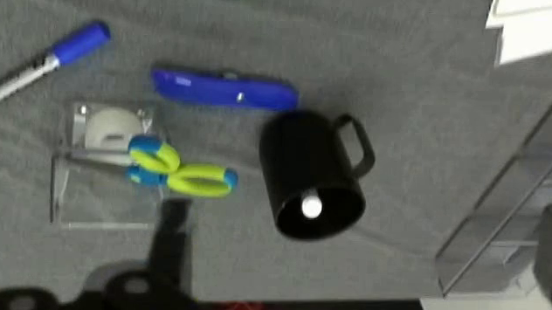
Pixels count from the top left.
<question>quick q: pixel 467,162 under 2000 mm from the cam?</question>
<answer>Yes.</answer>
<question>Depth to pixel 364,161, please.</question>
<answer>570 mm.</answer>
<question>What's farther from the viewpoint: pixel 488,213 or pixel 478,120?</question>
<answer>Pixel 488,213.</answer>
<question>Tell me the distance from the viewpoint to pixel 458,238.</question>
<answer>841 mm.</answer>
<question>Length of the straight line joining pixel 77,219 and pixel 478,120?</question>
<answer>428 mm.</answer>
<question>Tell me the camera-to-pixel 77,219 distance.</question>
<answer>646 mm.</answer>
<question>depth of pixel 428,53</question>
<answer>600 mm.</answer>
